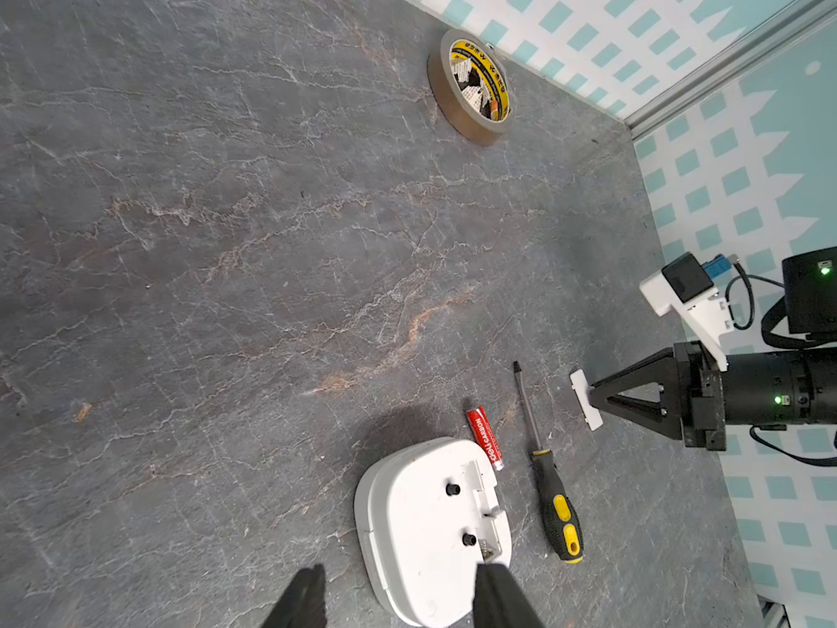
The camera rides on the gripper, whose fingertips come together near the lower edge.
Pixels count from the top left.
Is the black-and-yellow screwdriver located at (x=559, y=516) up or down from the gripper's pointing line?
The gripper should go down.
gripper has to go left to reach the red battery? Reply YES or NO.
NO.
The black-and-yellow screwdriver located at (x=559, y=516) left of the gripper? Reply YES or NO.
NO.
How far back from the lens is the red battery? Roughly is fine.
31 cm.
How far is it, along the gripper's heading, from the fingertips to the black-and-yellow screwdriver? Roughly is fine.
18 cm along the approach axis.
